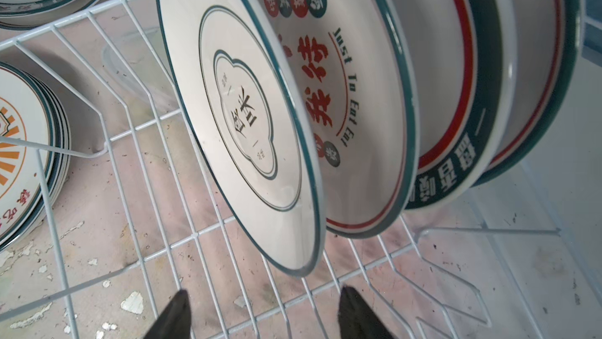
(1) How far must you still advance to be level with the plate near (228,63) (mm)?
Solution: 108 mm
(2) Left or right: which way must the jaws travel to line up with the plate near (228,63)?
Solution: left
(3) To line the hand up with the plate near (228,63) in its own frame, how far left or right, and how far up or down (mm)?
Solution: left: 17 mm, up: 51 mm
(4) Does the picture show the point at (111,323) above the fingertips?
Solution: no
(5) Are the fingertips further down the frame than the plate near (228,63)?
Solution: yes
